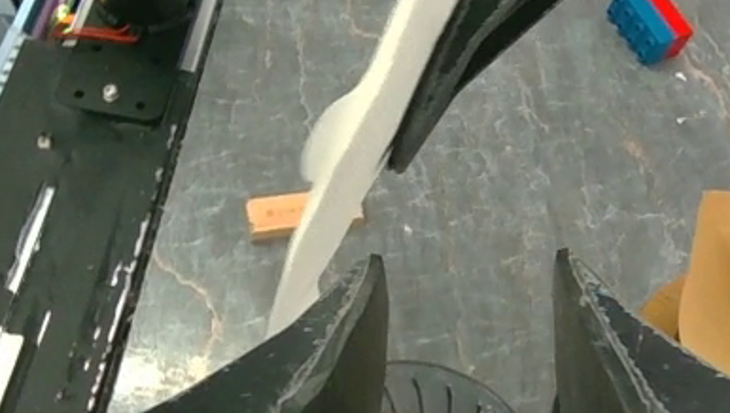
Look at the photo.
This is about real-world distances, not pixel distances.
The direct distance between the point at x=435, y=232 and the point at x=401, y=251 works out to 2.9 cm.
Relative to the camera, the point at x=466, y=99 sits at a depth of 62.7 cm.
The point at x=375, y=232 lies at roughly 56.6 cm from the camera.
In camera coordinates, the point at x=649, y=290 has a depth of 57.0 cm.
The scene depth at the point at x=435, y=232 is 57.2 cm.
